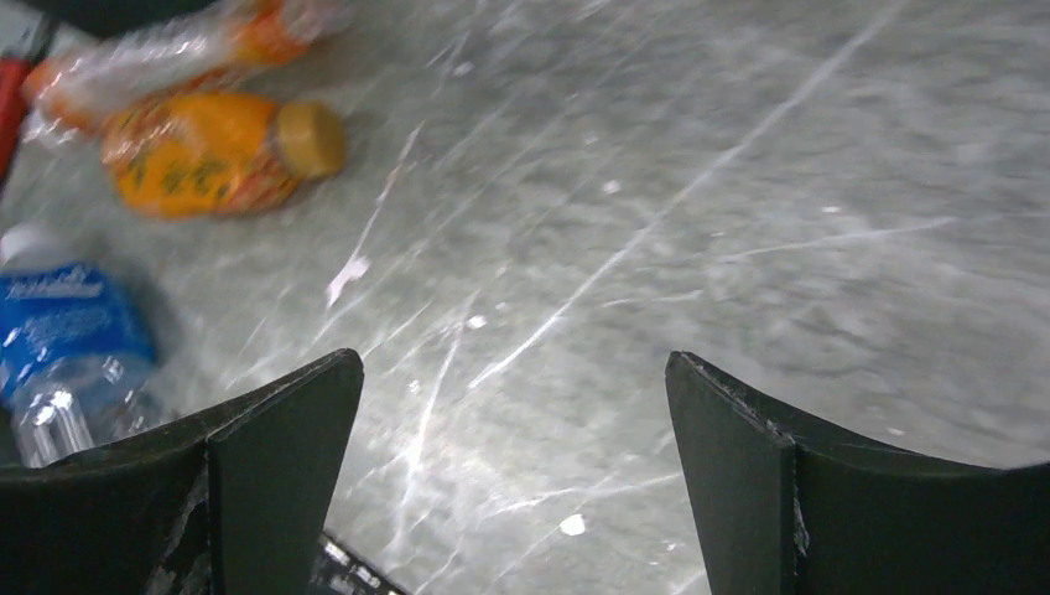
[request] Which side, left or right, should the arm veer to deliberately nudge the blue-labelled bottle at (78, 358)?
[reply] Left
[request] Someone facing the camera is told to glance toward the blue-labelled bottle at (78, 358). With 12 o'clock straight ahead, should they glance nearer 3 o'clock or 9 o'clock?
[reply] 3 o'clock
[request] Which side edge of the image is the orange bottle at (213, 154) not close to, right or left?
[reply] Right
